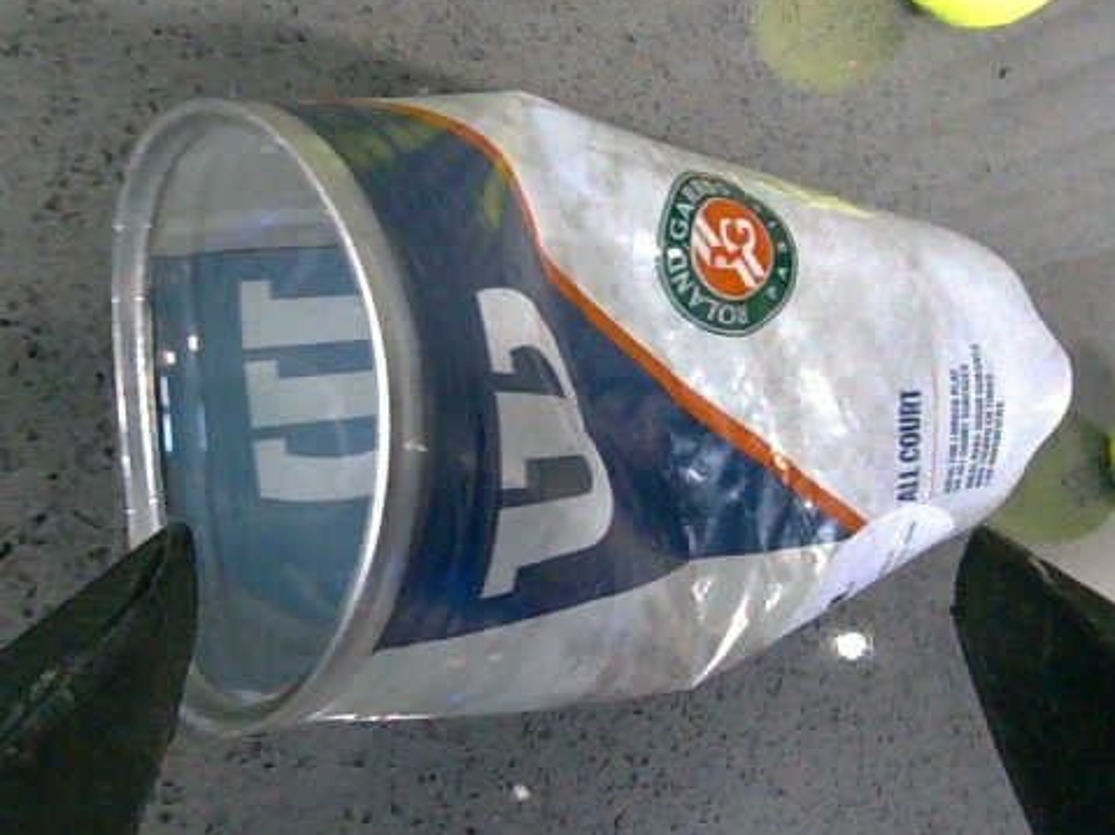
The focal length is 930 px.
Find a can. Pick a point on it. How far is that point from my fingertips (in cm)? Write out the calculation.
Where the fingertips would meet: at (565, 568), depth ≈ 10.2 cm
Can: at (496, 405), depth ≈ 11.4 cm
Ahead = object depth - fingertip depth = 11.4 - 10.2 = 1.2 cm
Right of the fingertips ≈ -0.7 cm
Down from the fingertips ≈ -1.7 cm
Total distance = √(ahead² + right² + down²) = √(1.2² + (-0.7)² + (-1.7)²) = 2.2 cm
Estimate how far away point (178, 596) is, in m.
0.096
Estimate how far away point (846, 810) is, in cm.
25.3
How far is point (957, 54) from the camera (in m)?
0.396
